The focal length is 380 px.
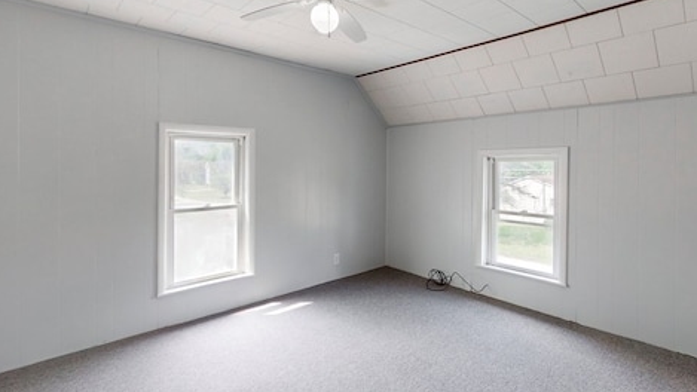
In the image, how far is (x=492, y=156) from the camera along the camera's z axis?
392cm

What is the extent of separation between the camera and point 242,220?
3703mm

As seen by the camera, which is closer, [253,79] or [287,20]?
[287,20]

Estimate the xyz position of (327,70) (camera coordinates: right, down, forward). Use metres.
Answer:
(-0.23, -1.41, 4.10)

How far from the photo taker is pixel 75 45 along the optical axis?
2630 millimetres

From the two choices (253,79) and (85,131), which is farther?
(253,79)

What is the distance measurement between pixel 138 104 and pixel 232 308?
1.97m

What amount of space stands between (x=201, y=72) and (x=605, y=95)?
3.40 metres

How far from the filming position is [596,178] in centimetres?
321

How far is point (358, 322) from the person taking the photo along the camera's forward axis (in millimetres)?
3377

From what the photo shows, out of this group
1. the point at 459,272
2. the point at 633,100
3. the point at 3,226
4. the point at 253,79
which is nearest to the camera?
the point at 3,226

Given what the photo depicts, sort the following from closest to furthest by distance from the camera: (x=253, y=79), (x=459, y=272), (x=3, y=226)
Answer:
(x=3, y=226)
(x=253, y=79)
(x=459, y=272)

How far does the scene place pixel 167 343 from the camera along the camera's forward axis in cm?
297

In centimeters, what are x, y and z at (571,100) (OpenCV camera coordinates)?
(194, -84, 322)

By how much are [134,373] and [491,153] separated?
11.7 feet

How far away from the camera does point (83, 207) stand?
2.76 m

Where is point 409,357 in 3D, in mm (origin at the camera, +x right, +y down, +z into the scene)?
(439, 1151, 2820)

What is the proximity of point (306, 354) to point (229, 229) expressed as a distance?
56.5 inches

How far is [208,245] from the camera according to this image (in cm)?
353

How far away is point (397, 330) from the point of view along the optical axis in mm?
3248

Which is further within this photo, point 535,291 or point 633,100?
point 535,291

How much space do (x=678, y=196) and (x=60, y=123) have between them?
4.51 m

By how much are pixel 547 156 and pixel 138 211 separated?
142 inches
